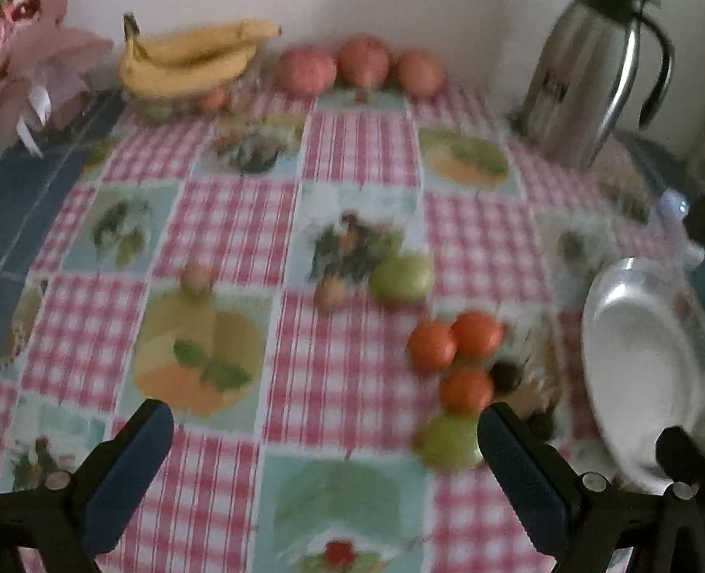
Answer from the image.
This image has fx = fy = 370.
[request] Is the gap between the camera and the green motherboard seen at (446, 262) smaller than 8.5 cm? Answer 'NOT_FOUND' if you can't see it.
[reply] NOT_FOUND
[request] Which has the larger distance to the camera, the surface at (397, 212) or the surface at (404, 427)?
[reply] the surface at (397, 212)
[request] depth of the steel thermos jug
I need it in cm. Answer 'NOT_FOUND' if you can't see it.
[reply] 29.9 cm
